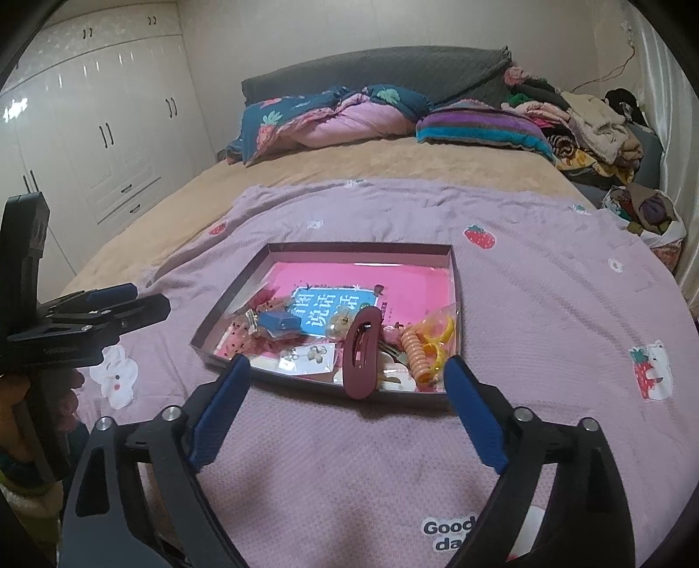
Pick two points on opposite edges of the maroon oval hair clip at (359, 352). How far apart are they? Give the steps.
True span ≈ 3.2 cm
Edge pixels: (343, 351), (377, 354)
Span in the image = √((377 - 343)² + (354 - 351)²) = 34 px
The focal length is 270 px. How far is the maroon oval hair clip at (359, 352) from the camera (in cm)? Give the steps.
Distance from the camera = focal length × true span / span in the image = 270 × 3.2 / 34 = 25.4 cm
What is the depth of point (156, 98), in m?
1.559
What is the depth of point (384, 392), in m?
0.215
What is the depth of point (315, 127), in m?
1.138
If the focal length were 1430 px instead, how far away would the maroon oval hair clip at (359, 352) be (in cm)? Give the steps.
Distance from the camera = focal length × true span / span in the image = 1430 × 3.2 / 34 = 134.6 cm
